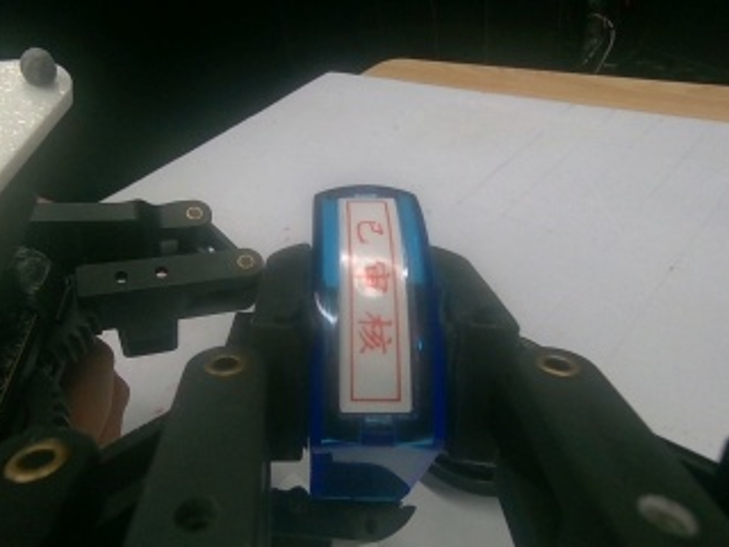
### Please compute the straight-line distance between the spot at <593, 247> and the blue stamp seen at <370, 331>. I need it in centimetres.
22.1 cm

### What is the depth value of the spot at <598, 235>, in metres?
0.275 m

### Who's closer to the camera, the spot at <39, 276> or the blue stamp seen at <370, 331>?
the blue stamp seen at <370, 331>

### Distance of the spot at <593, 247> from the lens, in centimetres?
26.8 cm

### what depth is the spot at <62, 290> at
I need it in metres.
0.119 m

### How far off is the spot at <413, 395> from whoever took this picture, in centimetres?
8.1 cm

